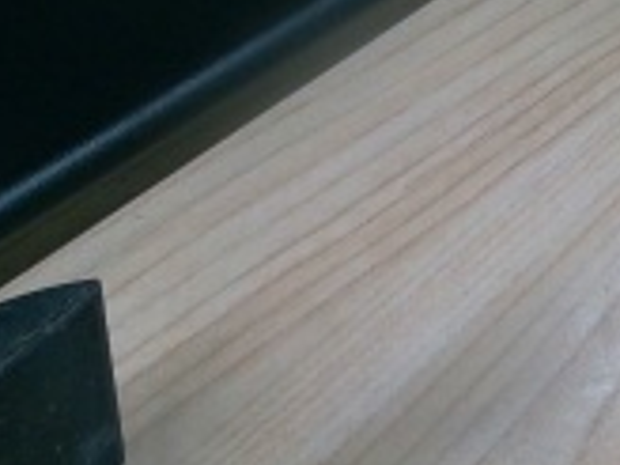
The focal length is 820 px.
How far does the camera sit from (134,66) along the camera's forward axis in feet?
0.912

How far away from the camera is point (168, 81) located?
0.270 metres

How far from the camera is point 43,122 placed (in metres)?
0.271

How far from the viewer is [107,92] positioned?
0.274 metres

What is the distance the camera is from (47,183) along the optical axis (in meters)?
0.256
